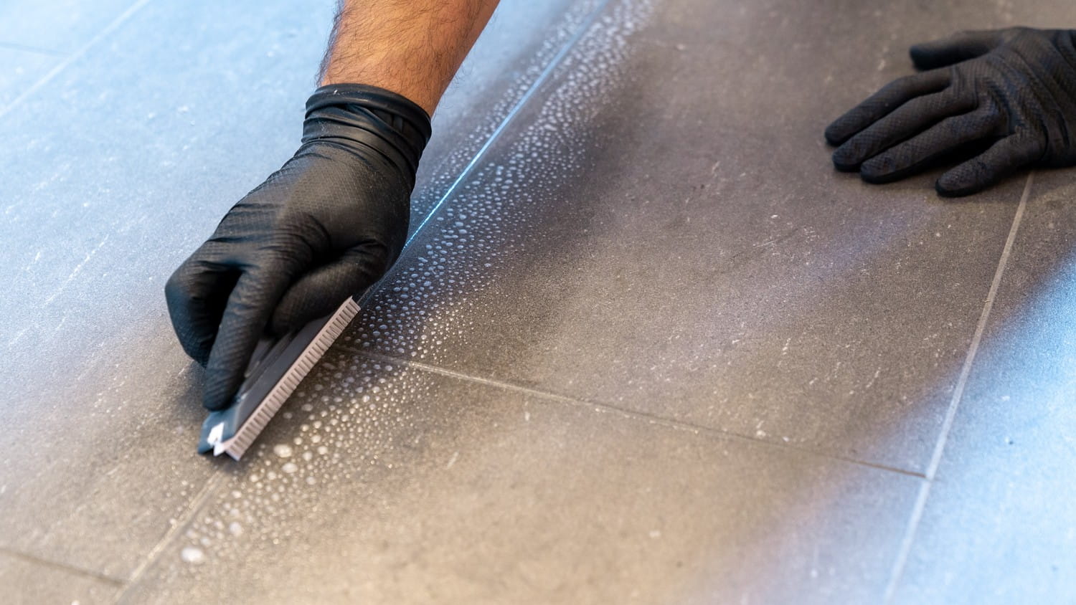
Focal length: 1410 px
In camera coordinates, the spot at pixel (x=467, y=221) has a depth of 931 millimetres.
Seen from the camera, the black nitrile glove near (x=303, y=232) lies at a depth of 794 millimetres.
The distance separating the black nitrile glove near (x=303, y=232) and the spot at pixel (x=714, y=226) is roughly 271 millimetres.
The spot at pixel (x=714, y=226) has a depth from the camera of 908 millimetres.
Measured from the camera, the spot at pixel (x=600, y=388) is 806 millimetres away.
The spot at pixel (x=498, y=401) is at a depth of 803 millimetres.
